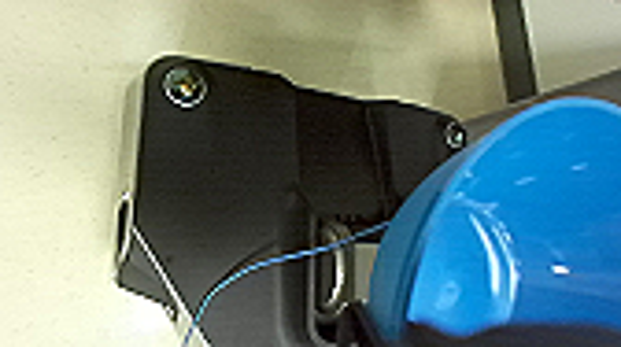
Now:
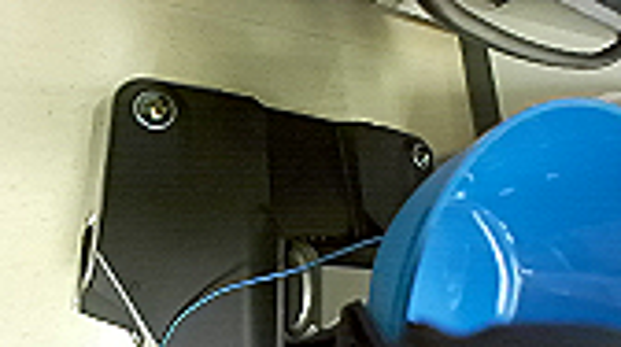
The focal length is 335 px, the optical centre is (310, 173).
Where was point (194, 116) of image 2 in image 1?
[223, 93]
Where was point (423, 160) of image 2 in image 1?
[456, 139]
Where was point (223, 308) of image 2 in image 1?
[255, 284]
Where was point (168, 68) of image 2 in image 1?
[195, 42]
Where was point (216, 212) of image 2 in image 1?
[246, 190]
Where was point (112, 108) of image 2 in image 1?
[143, 86]
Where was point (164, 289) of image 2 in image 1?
[198, 265]
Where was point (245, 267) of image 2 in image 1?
[275, 245]
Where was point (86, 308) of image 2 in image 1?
[124, 282]
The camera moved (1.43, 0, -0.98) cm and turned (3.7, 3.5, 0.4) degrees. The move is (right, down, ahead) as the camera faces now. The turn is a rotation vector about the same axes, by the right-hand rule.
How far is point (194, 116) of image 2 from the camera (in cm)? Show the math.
Same point in image 1: (223, 93)
Lens distortion: small
Without the rotation = (223, 93) rotated by (-3.7, -3.5, -0.4) degrees = (202, 115)
Shift in x = 202 - 194 = 8 px, too small to triangulate
Estimated depth ~ 49.0 cm
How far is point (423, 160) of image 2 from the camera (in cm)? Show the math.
Same point in image 1: (456, 139)
Lens distortion: small
Without the rotation = (456, 139) rotated by (-3.7, -3.5, -0.4) degrees = (432, 160)
Shift in x = 432 - 423 = 9 px, too small to triangulate
Estimated depth ~ 73.5 cm
